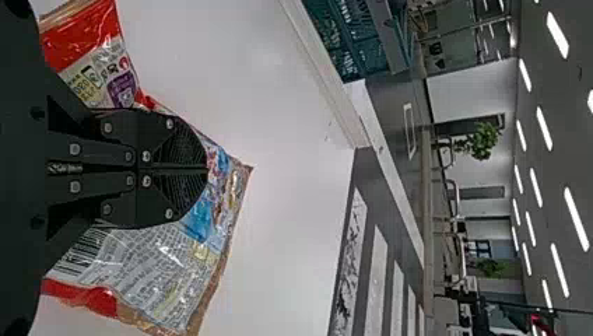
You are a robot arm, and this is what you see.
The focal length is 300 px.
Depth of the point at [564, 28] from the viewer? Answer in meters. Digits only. 5.26
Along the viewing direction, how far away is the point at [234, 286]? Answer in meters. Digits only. 0.33
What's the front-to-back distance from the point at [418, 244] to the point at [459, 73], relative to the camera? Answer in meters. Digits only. 2.32
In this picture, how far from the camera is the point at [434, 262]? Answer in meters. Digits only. 6.24
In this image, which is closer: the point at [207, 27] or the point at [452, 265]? point at [207, 27]
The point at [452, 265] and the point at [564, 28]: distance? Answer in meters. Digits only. 6.16
